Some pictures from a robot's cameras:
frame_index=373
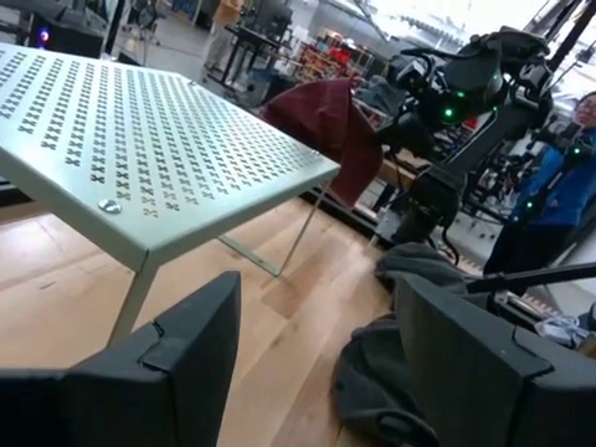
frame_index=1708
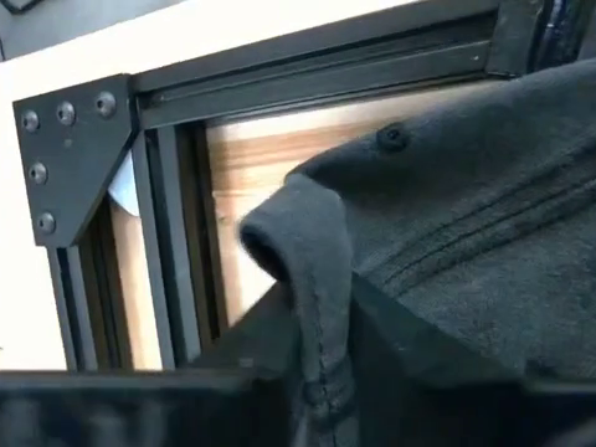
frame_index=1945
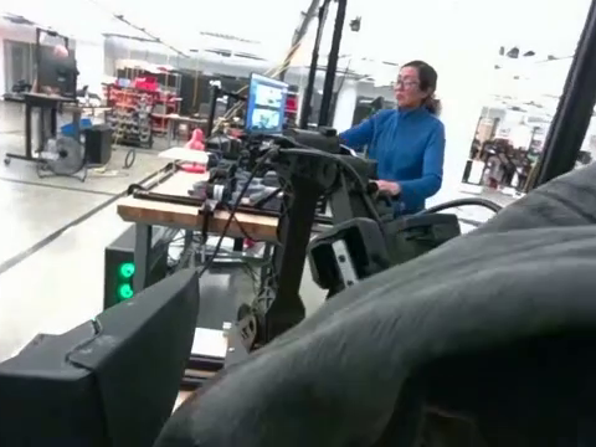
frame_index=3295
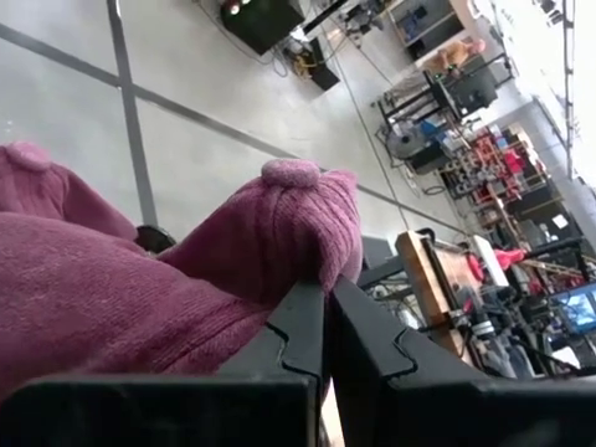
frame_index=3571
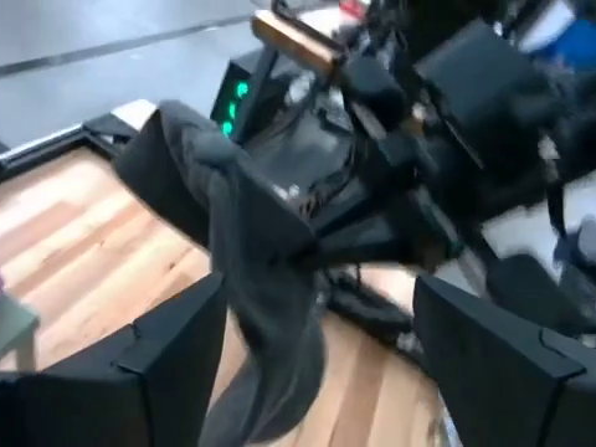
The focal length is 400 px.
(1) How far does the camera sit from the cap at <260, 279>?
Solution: 0.205 m, roughly.
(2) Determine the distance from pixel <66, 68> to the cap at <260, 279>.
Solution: That's roughly 2.515 m.
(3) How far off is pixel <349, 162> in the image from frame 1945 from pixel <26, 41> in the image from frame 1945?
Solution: About 6.684 m, straight-line.
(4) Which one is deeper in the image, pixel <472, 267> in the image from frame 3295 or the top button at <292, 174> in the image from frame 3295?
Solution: It's pixel <472, 267> in the image from frame 3295.
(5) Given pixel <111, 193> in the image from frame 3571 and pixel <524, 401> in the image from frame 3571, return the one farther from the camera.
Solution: Pixel <111, 193> in the image from frame 3571 is farther.
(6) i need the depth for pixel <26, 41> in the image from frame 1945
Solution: Depth: 5.378 m.
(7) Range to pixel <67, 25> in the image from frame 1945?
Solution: Looks like 5.303 m.
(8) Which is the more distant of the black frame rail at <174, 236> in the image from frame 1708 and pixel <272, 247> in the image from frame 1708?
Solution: The black frame rail at <174, 236> in the image from frame 1708 is the more distant one.
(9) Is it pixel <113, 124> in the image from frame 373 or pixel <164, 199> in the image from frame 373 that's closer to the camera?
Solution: Pixel <164, 199> in the image from frame 373 is closer to the camera.
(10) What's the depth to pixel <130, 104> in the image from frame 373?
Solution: I'd estimate 0.299 m.
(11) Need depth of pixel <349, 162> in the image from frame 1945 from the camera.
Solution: I'd say 0.466 m.
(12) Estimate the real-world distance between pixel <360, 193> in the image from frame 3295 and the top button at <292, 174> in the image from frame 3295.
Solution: Best guess: 3.893 m.
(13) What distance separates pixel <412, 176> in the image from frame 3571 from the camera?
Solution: 0.224 m or so.
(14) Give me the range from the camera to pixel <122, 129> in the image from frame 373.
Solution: Its depth is about 0.249 m.
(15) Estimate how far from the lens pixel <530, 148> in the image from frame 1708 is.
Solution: Pixel <530, 148> in the image from frame 1708 sits about 0.112 m away.
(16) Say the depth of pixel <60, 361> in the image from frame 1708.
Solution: Its depth is about 0.192 m.
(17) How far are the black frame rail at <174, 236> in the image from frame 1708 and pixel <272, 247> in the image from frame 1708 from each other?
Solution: About 0.065 m.
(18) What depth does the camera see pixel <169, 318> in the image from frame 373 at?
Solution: Roughly 0.075 m.
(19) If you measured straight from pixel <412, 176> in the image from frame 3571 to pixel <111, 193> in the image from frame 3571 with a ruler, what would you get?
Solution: approx 0.462 m
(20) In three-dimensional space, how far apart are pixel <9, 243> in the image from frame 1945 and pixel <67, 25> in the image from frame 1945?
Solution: Straight line: 3.711 m.
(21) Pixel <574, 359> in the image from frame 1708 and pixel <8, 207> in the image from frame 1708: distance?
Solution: Just about 0.239 m.
